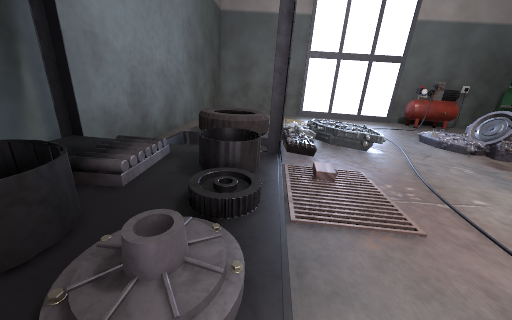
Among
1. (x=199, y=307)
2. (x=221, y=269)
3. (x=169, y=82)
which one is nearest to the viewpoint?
(x=199, y=307)

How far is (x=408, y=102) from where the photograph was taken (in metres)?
2.702

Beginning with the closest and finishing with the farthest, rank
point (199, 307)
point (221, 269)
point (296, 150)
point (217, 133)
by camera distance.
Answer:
1. point (199, 307)
2. point (221, 269)
3. point (217, 133)
4. point (296, 150)

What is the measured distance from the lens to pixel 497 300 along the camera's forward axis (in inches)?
17.05

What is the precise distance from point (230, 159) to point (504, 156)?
77.91 inches

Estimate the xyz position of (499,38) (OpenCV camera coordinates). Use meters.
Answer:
(2.933, -1.463, 2.564)

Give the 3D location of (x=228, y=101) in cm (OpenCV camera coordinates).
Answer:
(-39.8, -84.7, 308.2)

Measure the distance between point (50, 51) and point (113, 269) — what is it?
0.846m

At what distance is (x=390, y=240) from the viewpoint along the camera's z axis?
0.588 metres

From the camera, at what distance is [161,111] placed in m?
1.496

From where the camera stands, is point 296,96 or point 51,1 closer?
point 51,1

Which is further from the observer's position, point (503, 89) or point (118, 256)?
point (503, 89)

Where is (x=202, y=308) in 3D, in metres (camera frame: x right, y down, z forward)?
(-0.048, 0.133, 0.191)

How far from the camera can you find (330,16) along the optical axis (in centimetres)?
263.0

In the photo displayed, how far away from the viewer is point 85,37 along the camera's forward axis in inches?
33.83

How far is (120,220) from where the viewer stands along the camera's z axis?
34.3 centimetres

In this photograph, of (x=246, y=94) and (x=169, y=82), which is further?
(x=246, y=94)

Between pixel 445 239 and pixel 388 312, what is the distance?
1.214 ft

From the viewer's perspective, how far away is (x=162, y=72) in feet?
4.798

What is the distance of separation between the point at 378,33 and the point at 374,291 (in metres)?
3.116

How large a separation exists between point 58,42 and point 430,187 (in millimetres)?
1503

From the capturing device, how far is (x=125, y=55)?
1093mm

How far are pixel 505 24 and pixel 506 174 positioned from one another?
2638 mm
